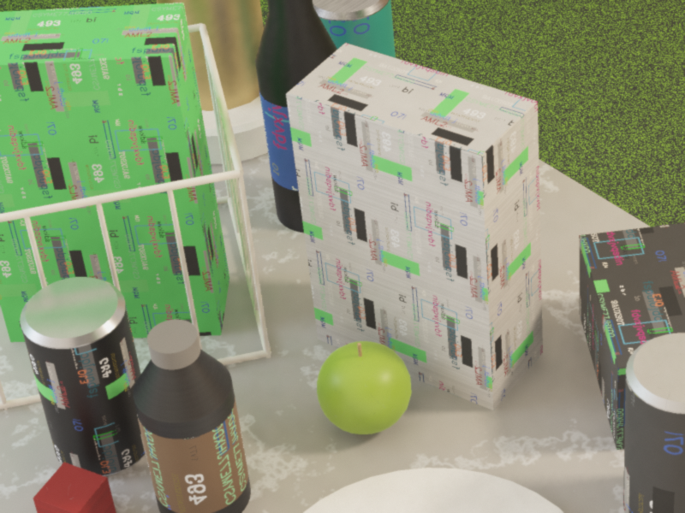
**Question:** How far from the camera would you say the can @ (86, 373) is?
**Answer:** 110 centimeters.

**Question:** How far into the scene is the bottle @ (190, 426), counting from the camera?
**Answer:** 106 centimeters.

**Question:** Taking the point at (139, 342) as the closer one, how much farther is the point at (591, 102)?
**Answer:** 148 centimeters.

